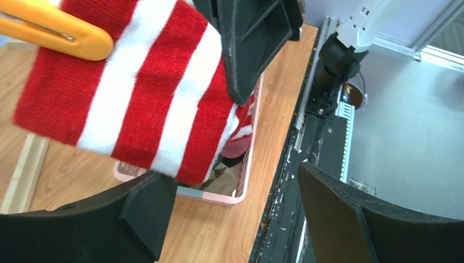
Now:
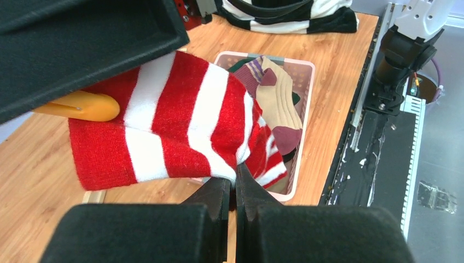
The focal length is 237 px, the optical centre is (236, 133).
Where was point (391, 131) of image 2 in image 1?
[328, 133]
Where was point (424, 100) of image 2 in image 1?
[353, 106]
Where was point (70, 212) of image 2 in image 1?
on the gripper
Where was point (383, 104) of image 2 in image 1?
[321, 109]
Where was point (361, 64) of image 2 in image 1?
[303, 71]
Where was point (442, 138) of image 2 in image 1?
[367, 140]
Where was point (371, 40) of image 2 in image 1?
[311, 49]
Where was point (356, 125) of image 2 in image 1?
[299, 128]
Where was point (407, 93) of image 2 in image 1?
[341, 99]
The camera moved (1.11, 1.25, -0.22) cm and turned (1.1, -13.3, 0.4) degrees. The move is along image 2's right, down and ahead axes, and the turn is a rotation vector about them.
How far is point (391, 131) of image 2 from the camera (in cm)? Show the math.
In image 1: (328, 133)
Lens distortion: small
Corrected for the turn = (328, 133) rotated by (-1.1, 13.3, -0.4) degrees = (399, 137)
Parallax in x = 399 - 391 = 8 px, too small to triangulate
Depth: about 47.9 cm
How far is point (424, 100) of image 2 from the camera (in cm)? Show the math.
In image 1: (353, 106)
Lens distortion: small
Corrected for the turn = (353, 106) rotated by (-1.1, 13.3, -0.4) degrees = (431, 105)
Parallax in x = 431 - 424 = 7 px, too small to triangulate
Depth: about 51.1 cm
